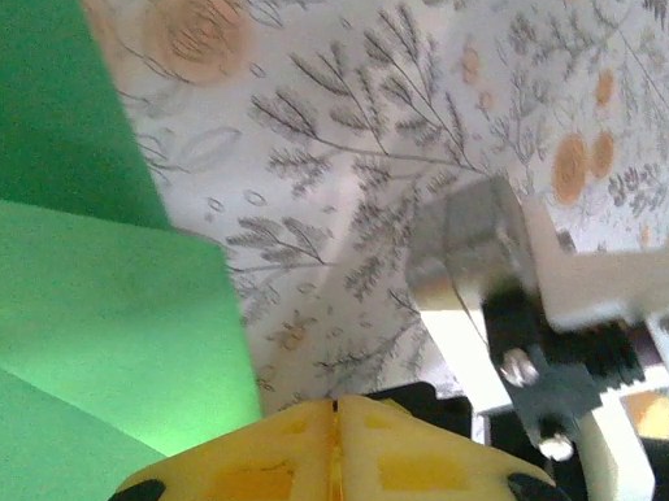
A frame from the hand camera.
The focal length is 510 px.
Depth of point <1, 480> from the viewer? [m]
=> 0.120
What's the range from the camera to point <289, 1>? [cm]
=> 14.7
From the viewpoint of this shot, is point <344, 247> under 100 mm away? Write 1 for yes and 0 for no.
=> 0
